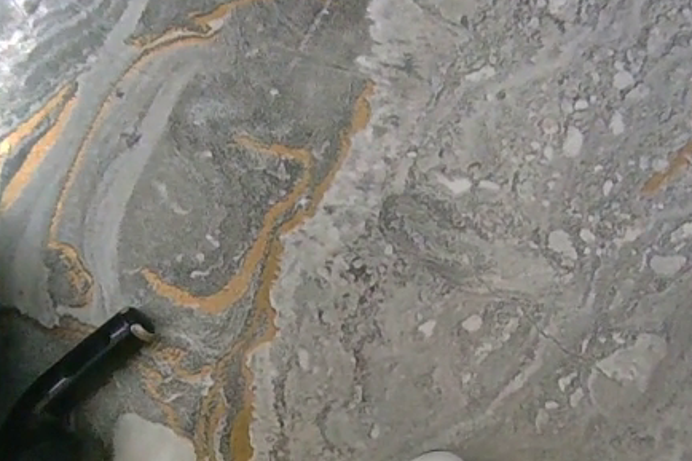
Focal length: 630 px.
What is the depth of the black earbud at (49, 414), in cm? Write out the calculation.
True span ≈ 1.3 cm
Opposite edges: (21, 397), (103, 447)
Span in pixels = √((103 − 21)² + (447 − 397)²) = 96 px
Depth = focal length × true span ÷ span in pixels = 630 × 1.3 ÷ 96 = 8.5 cm
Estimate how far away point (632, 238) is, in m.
0.096
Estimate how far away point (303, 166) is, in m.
0.093
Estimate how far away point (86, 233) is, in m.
0.091
